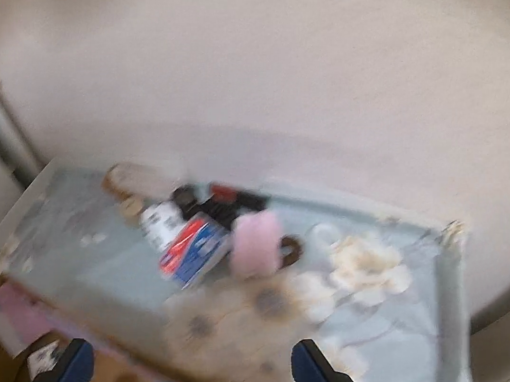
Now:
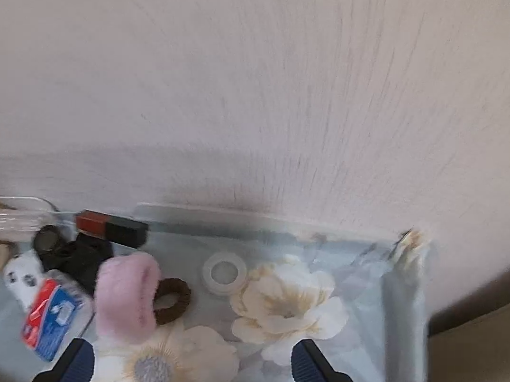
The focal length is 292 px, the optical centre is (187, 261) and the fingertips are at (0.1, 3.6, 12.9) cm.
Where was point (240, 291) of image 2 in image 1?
[337, 251]
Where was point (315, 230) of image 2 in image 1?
[390, 214]
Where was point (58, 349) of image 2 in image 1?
[193, 275]
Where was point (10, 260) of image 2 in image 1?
[148, 208]
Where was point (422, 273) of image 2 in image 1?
[463, 252]
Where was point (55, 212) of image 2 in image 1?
[188, 177]
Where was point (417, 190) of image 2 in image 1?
[458, 187]
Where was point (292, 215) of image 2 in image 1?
[375, 199]
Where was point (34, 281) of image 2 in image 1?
[174, 224]
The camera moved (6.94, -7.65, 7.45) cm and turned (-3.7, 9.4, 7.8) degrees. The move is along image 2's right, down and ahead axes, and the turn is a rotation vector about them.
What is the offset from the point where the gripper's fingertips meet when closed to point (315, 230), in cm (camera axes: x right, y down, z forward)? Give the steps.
In image 1: (390, 214)
Lens distortion: too large to triangulate
Depth ≈ 23.6 cm
Right of the camera ≈ 11.2 cm
Down from the camera ≈ -2.7 cm
Offset = (right, down, depth) − fingertips = (11.2, -2.7, 23.6) − (0.1, 3.6, 12.9) = (11.1, -6.3, 10.7) cm
If I closed now, would that point be between the fingertips? no
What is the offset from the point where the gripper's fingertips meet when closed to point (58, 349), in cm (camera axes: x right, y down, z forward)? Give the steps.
In image 1: (193, 275)
Lens distortion: too large to triangulate
Depth ≈ 22.3 cm
Right of the camera ≈ -11.0 cm
Down from the camera ≈ 7.5 cm
Offset = (right, down, depth) − fingertips = (-11.0, 7.5, 22.3) − (0.1, 3.6, 12.9) = (-11.1, 3.9, 9.4) cm
If I closed now, would that point be between the fingertips? no
